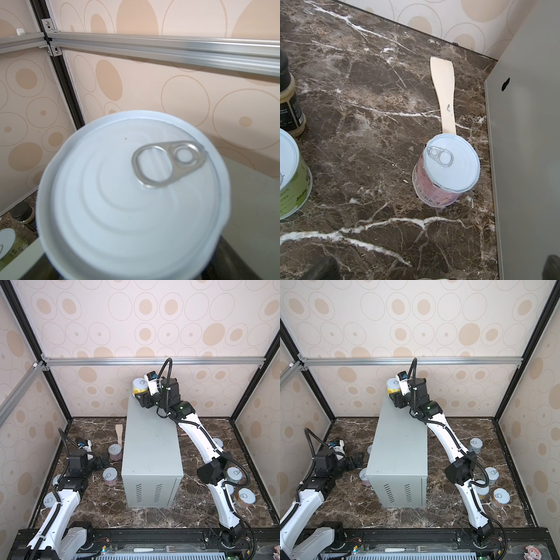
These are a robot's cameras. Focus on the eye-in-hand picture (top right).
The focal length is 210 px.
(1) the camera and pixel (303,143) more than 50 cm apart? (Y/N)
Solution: N.
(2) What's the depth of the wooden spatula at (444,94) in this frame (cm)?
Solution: 38.6 cm.
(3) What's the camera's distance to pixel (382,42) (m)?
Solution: 0.412 m.
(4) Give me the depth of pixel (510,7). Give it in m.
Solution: 0.438 m.
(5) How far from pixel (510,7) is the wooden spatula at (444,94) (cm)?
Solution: 24.4 cm.
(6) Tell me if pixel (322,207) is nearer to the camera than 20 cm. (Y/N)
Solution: N.
